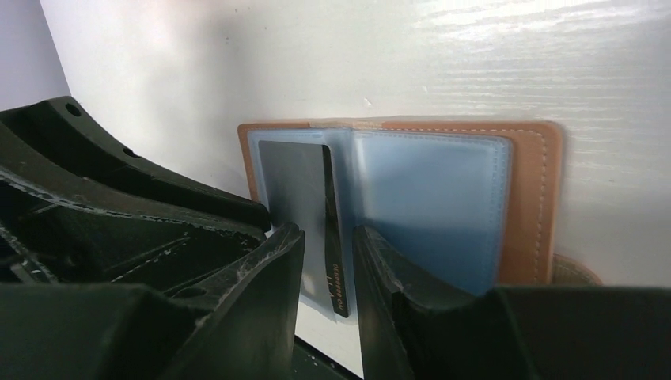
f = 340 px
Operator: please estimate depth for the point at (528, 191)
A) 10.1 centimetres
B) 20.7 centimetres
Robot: A)
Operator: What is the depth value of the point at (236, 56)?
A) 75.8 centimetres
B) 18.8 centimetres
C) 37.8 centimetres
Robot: B)
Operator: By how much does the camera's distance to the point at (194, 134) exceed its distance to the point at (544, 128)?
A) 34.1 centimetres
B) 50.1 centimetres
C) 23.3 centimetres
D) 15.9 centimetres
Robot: D)
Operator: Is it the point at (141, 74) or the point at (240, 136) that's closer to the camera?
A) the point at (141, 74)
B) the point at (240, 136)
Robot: B)
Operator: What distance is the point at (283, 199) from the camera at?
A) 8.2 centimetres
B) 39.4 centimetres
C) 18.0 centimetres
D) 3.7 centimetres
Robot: C)
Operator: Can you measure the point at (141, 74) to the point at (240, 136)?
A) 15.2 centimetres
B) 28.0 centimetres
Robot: A)
